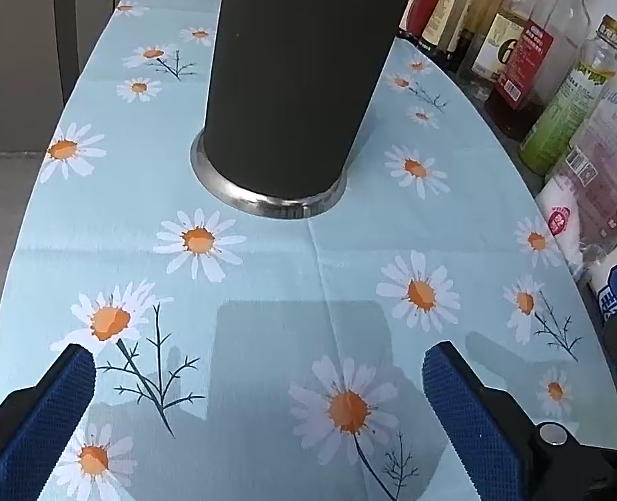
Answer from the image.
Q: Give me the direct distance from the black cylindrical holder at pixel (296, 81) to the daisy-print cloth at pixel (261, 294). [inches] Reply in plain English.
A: Straight-line distance, the black cylindrical holder at pixel (296, 81) to the daisy-print cloth at pixel (261, 294): 4.8 in.
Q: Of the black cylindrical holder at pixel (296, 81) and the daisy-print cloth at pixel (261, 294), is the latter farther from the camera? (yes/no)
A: Yes
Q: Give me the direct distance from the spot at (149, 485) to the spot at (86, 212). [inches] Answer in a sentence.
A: From the spot at (149, 485) to the spot at (86, 212) it is 6.8 in.
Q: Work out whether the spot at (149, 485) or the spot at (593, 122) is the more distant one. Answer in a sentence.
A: In terms of distance to the camera, between the spot at (149, 485) and the spot at (593, 122) the larger belongs to the spot at (593, 122).
